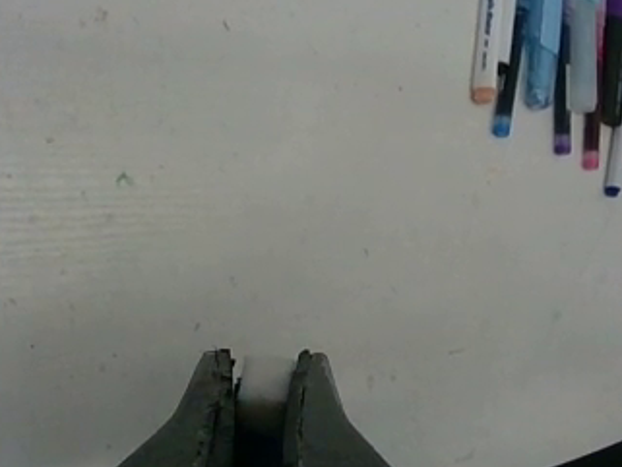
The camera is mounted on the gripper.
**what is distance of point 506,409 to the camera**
43.5 cm.

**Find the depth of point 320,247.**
36.6 cm.

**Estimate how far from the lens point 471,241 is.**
42.9 cm.

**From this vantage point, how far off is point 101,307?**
30.1 cm.

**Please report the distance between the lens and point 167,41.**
32.8 cm.

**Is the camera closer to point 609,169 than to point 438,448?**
No.

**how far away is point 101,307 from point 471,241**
21.8 cm.

